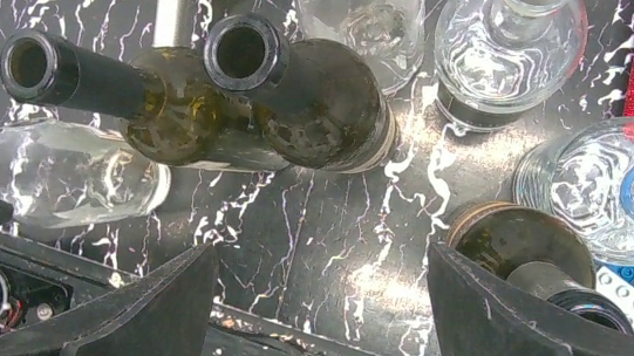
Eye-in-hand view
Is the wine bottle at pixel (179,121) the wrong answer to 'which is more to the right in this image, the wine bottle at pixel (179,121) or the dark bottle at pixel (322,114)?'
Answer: yes
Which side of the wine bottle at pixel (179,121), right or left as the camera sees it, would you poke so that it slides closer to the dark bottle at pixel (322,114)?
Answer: left
